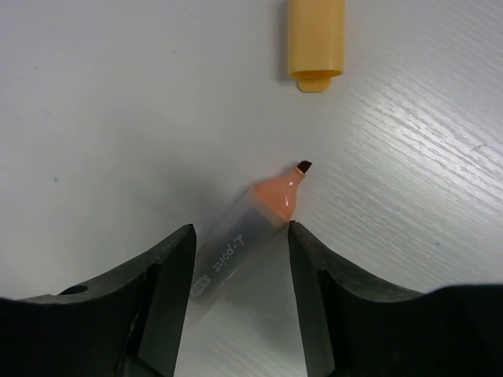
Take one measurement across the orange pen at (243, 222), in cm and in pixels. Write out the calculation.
Real span ≈ 2.1 cm
Edges: (231, 210), (262, 241)
Span in the image = √((262 - 231)² + (241 - 210)²) = 44 px
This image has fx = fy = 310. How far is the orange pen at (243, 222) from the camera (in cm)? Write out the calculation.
Depth = focal length · real span / span in the image = 310 · 2.1 / 44 = 14.8 cm
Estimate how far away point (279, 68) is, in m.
0.14
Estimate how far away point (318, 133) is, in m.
0.14
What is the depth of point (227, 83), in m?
0.15
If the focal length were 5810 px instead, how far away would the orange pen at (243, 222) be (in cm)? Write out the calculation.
Depth = focal length · real span / span in the image = 5810 · 2.1 / 44 = 277.3 cm
